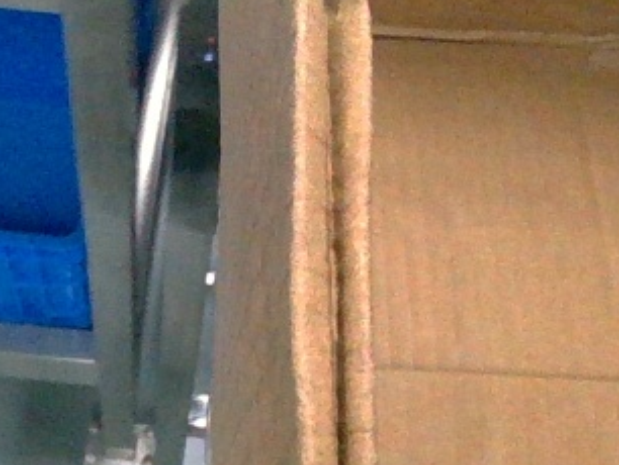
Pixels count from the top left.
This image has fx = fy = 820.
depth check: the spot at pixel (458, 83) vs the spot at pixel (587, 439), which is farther the spot at pixel (458, 83)
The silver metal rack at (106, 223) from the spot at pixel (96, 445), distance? 49.2 cm
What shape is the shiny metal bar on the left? Long, thin and slightly curved
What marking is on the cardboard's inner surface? Faint lines and a horizontal crease
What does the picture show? A close view of a brown cardboard box beside metal framework, with a bright blue plastic container at the left edge.
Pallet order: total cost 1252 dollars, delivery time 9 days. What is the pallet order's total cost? The total cost is 1252 dollars.
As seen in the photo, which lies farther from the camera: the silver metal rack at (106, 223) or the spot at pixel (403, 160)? the silver metal rack at (106, 223)
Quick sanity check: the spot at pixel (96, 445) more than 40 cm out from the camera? yes
